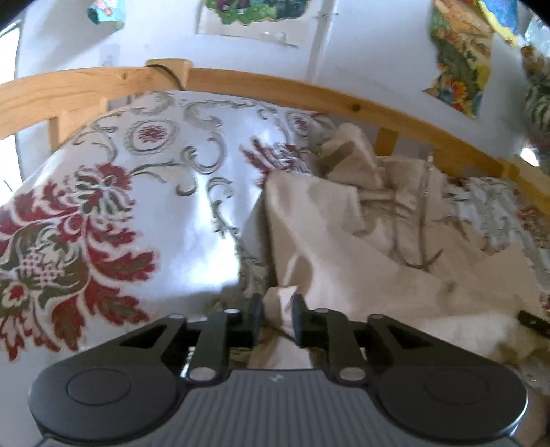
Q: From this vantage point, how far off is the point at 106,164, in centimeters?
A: Approx. 19.8 centimeters
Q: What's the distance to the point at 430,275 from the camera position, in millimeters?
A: Approx. 324 millimeters
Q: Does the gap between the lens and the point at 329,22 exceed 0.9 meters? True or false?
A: False
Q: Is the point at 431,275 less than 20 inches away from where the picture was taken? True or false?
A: True
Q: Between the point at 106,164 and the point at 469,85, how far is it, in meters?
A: Approx. 0.916 meters
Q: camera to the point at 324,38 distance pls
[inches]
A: Approx. 18.7 inches
